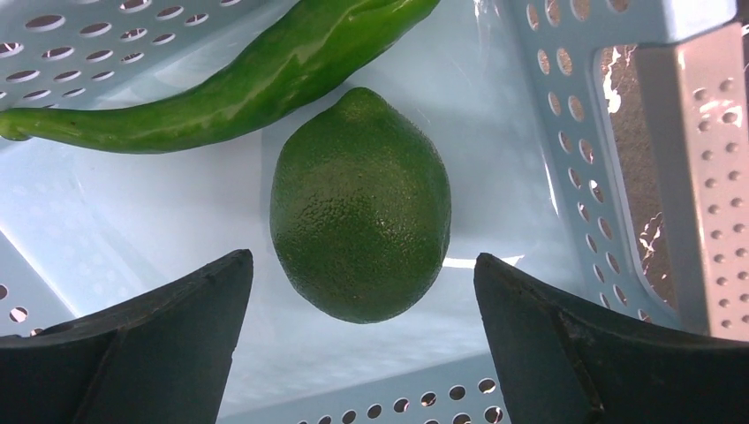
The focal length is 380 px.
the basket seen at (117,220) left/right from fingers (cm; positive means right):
-12.3
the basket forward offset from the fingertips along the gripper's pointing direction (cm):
3.7
